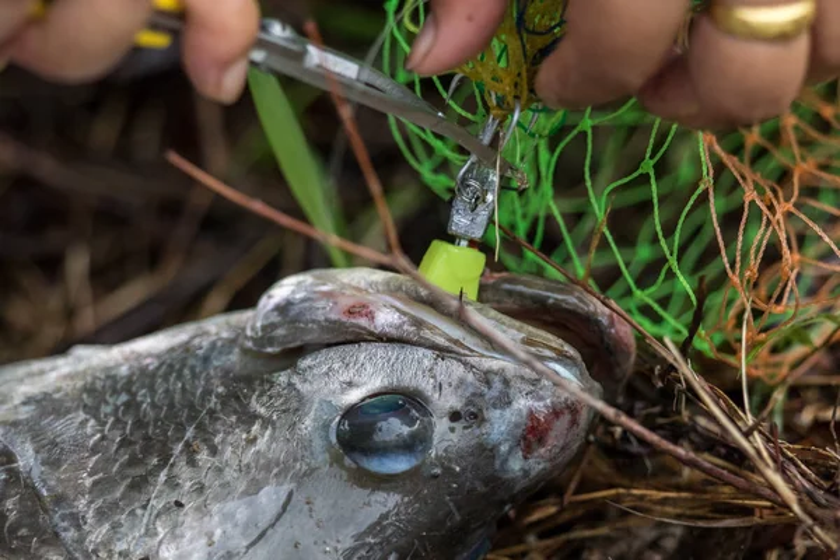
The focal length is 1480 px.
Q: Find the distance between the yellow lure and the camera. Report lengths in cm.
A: Around 26.9cm.
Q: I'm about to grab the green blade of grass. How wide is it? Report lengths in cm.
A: I'd estimate 0.9cm.
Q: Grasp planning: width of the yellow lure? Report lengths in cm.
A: The yellow lure: about 1.1cm.
